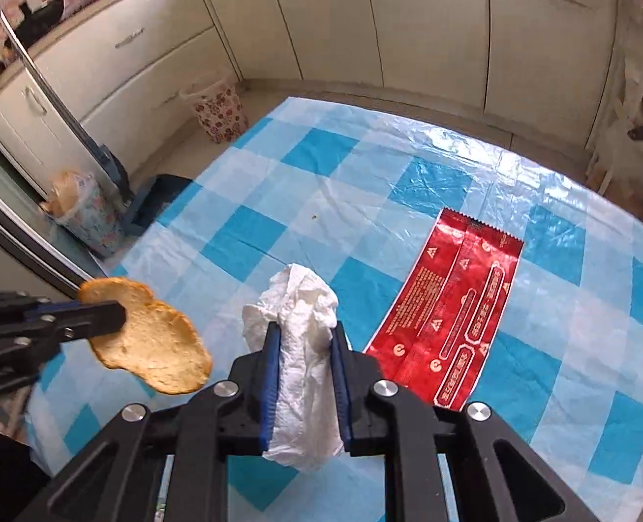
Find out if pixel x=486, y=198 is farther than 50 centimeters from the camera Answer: no
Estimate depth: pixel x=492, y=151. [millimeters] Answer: roughly 226 millimeters
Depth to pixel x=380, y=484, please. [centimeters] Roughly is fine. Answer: roughly 13 centimeters
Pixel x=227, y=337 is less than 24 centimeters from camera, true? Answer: yes
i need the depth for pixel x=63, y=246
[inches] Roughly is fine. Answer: roughly 27 inches
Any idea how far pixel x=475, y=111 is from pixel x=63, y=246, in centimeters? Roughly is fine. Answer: roughly 139 centimeters
